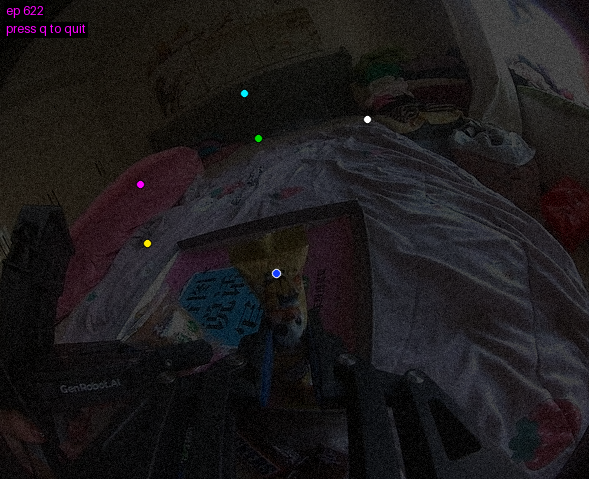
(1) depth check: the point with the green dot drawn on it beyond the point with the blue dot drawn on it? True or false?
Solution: True.
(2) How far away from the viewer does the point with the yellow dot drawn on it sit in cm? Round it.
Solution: About 49 centimeters.
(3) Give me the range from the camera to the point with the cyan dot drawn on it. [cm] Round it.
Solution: About 164 centimeters.
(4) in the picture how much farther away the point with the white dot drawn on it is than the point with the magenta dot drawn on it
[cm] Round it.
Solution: About 31 centimeters.
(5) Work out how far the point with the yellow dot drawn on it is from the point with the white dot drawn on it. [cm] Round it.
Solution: About 123 centimeters.
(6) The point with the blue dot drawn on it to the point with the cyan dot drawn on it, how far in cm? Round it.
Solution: About 219 centimeters.
